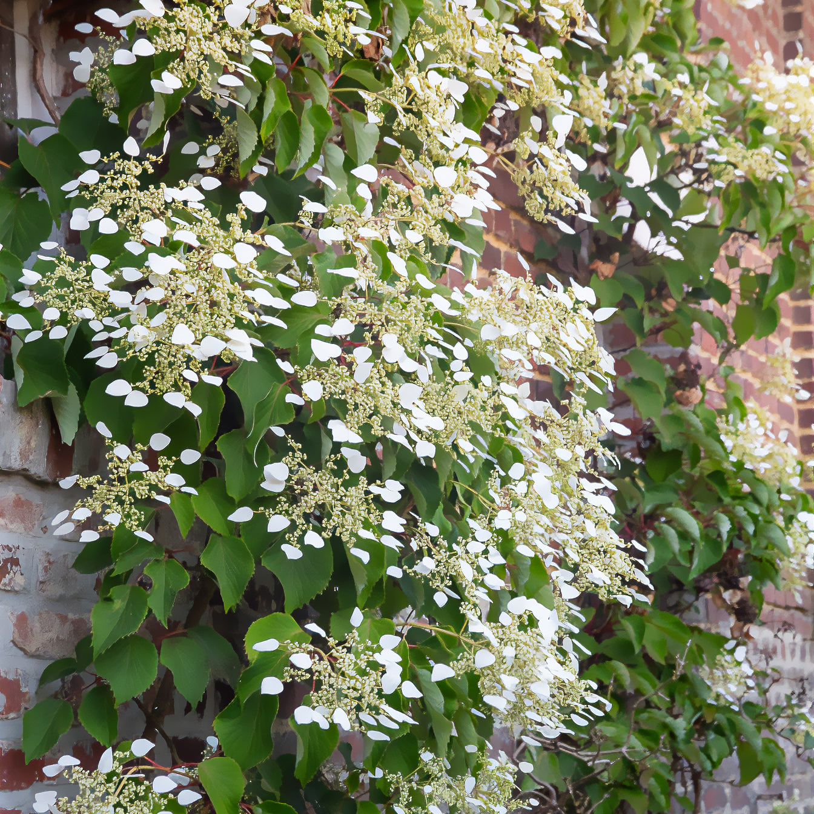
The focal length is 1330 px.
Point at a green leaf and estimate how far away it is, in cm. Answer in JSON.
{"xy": [255, 386], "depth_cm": 166.9}
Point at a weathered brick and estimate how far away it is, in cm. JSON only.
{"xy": [48, 633], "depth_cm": 184.2}
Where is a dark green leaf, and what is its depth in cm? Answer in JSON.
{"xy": [51, 167], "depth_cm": 183.6}
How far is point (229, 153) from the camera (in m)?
1.935
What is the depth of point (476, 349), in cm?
196.8
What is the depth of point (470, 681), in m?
1.887
